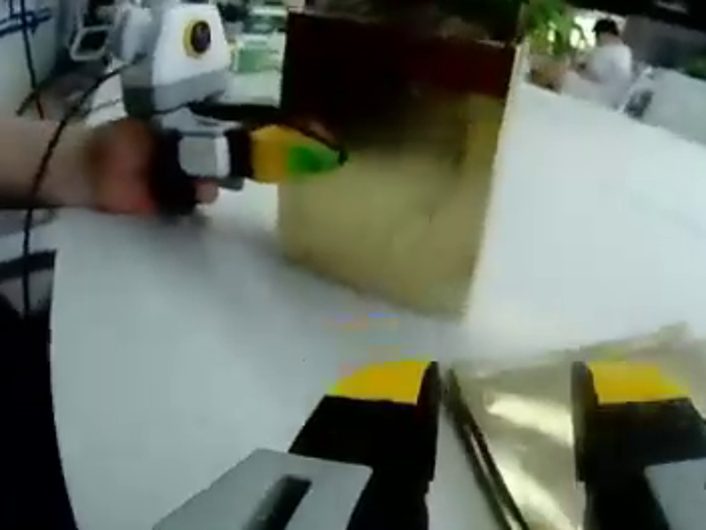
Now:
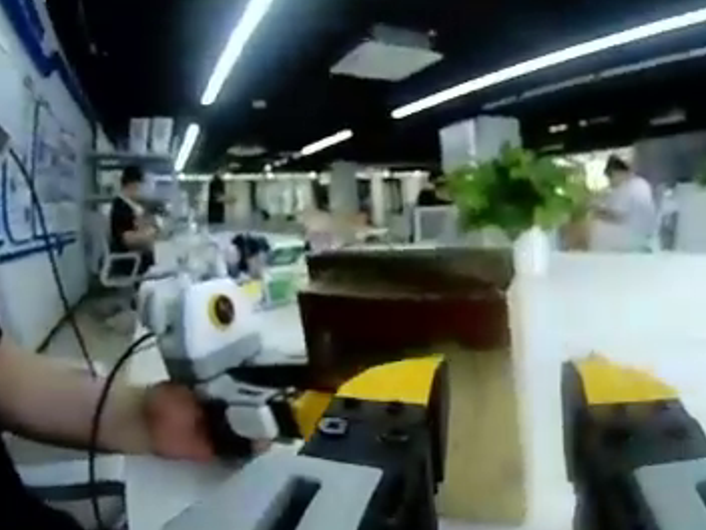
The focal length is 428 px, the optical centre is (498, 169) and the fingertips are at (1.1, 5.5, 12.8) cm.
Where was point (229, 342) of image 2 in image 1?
[198, 73]
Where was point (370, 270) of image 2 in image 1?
[369, 4]
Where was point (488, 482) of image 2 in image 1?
[435, 265]
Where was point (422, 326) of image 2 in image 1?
[414, 65]
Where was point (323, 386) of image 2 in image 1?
[295, 124]
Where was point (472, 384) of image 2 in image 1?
[448, 158]
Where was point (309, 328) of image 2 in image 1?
[291, 54]
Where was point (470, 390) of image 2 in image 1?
[444, 165]
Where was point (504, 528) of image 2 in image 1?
[439, 324]
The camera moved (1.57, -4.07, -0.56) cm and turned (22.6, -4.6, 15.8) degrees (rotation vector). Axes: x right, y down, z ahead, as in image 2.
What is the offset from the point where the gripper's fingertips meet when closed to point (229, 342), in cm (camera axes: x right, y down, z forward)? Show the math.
In image 1: (198, 73)
Lens distortion: too large to triangulate
Depth by eye ~ 24.2 cm
Right of the camera ~ -19.2 cm
Down from the camera ~ 12.3 cm
Offset = (right, down, depth) - fingertips = (-19.2, 12.3, 24.2) - (1.1, 5.5, 12.8) = (-20.3, 6.8, 11.4) cm
Between the fingers? no
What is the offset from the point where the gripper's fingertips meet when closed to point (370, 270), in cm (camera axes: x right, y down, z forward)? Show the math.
In image 1: (369, 4)
Lens distortion: too large to triangulate
Depth by eye ~ 22.3 cm
Right of the camera ~ -7.1 cm
Down from the camera ~ 5.5 cm
Offset = (right, down, depth) - fingertips = (-7.1, 5.5, 22.3) - (1.1, 5.5, 12.8) = (-8.2, 0.0, 9.5) cm
Between the fingers? no
